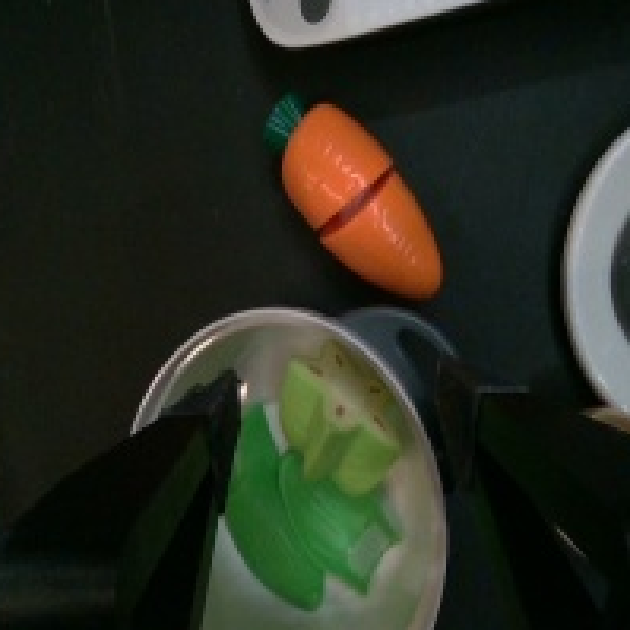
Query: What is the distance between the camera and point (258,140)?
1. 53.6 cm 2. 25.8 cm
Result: 2
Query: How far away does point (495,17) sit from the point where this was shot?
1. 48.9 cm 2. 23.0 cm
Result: 2
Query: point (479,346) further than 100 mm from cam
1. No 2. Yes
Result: 2
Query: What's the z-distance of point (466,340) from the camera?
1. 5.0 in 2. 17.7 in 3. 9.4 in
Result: 3
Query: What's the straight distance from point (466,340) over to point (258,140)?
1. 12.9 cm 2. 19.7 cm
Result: 1
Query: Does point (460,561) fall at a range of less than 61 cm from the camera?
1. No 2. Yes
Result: 2
